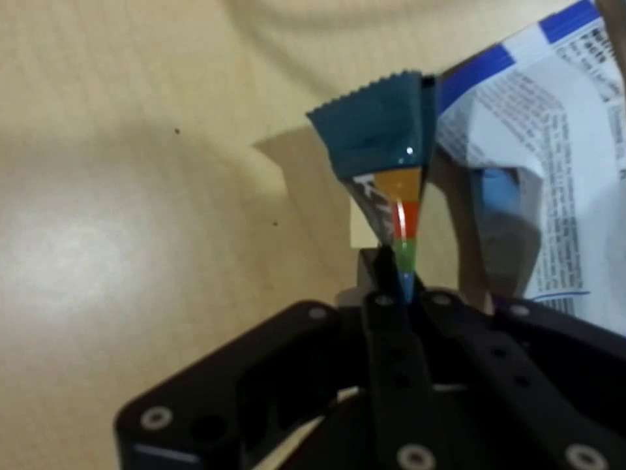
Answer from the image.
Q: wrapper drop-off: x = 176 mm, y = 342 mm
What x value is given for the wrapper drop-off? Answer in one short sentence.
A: The x value for the wrapper drop-off is 176 mm.
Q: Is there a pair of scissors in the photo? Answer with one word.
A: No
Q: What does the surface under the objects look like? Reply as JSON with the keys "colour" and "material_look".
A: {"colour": "light tan", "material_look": "wood grain"}
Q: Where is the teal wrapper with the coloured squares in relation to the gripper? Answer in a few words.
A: Between the gripper's jaws
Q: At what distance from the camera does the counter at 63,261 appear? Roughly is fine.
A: 20 cm.
